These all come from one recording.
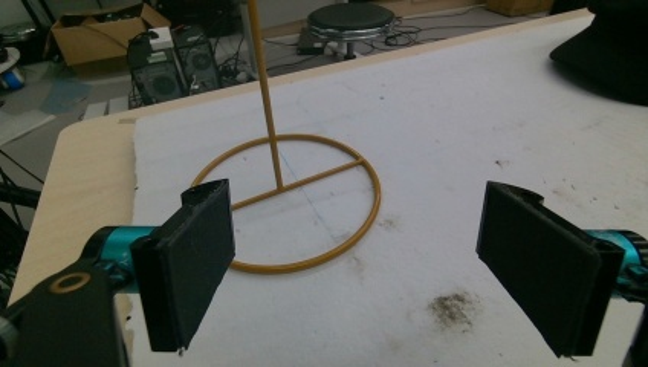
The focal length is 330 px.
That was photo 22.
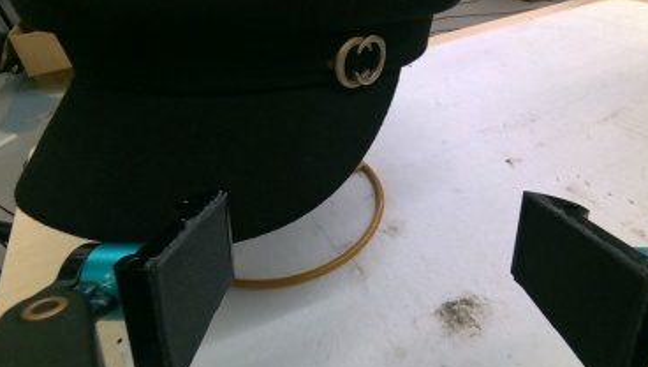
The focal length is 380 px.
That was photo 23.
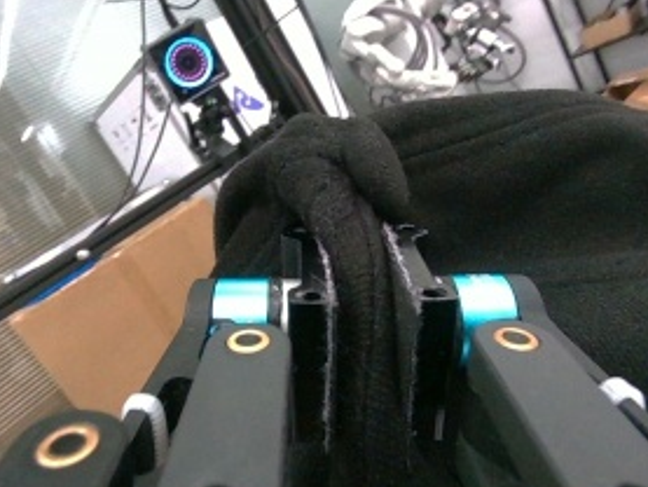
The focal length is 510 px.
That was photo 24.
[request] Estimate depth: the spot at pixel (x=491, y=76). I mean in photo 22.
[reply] 0.430 m.
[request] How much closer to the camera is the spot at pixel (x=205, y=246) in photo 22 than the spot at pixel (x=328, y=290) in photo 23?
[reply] 0.152 m.
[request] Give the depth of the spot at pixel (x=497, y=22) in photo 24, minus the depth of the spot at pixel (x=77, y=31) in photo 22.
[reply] 0.858 m.
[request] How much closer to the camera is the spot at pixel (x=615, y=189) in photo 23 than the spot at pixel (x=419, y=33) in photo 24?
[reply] 2.436 m.
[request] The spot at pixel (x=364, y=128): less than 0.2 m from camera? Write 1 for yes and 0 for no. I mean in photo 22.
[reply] 0
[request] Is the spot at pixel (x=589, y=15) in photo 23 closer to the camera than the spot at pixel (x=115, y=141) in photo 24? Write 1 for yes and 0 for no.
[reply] 1
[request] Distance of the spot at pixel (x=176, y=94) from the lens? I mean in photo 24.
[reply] 0.991 m.
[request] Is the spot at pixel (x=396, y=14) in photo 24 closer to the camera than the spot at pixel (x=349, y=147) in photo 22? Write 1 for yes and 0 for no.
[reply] 0
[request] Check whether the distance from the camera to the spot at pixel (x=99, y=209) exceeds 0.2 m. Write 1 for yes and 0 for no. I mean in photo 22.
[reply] 1
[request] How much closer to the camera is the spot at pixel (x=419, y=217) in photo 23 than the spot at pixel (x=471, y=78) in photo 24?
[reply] 2.418 m.
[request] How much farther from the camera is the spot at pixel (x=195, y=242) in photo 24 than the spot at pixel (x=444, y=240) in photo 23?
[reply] 1.458 m.
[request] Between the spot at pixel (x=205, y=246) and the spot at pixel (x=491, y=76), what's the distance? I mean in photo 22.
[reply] 0.453 m.
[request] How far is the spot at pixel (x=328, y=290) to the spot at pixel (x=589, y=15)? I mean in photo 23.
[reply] 0.622 m.
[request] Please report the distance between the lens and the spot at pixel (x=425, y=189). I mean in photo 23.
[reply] 0.299 m.
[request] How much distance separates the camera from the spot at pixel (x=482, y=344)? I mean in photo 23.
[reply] 0.198 m.
